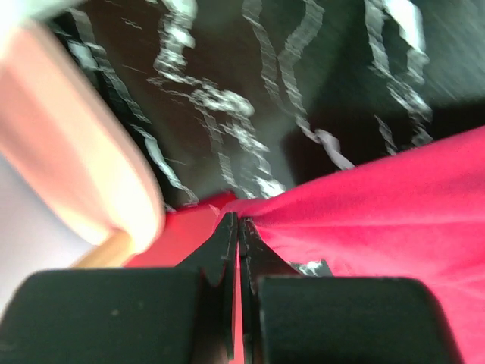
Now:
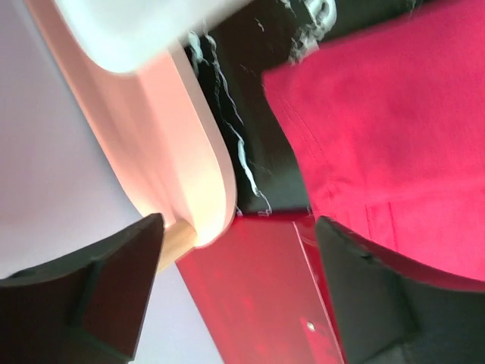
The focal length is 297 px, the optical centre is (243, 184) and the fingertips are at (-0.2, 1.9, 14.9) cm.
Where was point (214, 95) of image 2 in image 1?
[111, 101]
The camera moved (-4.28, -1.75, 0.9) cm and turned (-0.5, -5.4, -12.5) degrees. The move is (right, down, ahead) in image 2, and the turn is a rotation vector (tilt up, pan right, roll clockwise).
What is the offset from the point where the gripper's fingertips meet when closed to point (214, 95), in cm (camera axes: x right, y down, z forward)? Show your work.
In image 1: (111, 101)
Lens distortion: small
Without the rotation = (111, 101) rotated by (0.5, 5.4, 12.5) degrees = (163, 78)
Disparity in x = 163 - 214 = -51 px
Pixels from centre = 163 - 243 = -80 px
Depth = (focal length * move right - pixels from centre * move ahead) / disparity = (297 * (-4.28) - (-80) * 0.9) / (-51) = (-1271.16 - (-72)) / (-51) = -1199.16 / (-51) = 23.5 cm
Right of the camera = (x - centre x) * depth / focal length = (214 - 243) * 23.5 / 297 = -2.3 cm
Down from the camera = (y - centre y) * depth / focal length = (95 - 184) * 23.5 / 297 = -7.0 cm
Offset = (right, down, depth) - fingertips = (-2.3, -7.0, 23.5) - (-0.2, 1.9, 14.9) = (-2.1, -8.9, 8.6) cm
Is that point where the fingertips would close? no
